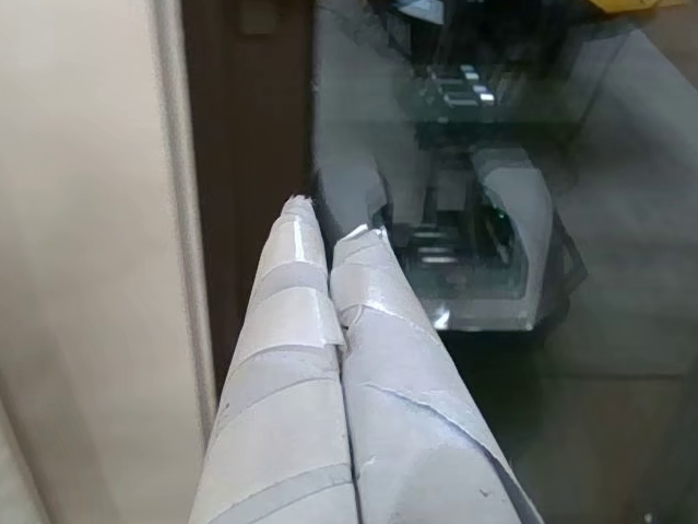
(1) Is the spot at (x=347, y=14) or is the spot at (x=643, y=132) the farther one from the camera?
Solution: the spot at (x=643, y=132)
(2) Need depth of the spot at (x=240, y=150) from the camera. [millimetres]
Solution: 608 mm
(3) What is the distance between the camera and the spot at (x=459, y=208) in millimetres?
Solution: 694 mm
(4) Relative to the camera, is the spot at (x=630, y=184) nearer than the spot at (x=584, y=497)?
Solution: yes
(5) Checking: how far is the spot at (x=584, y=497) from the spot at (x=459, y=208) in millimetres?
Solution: 575 mm
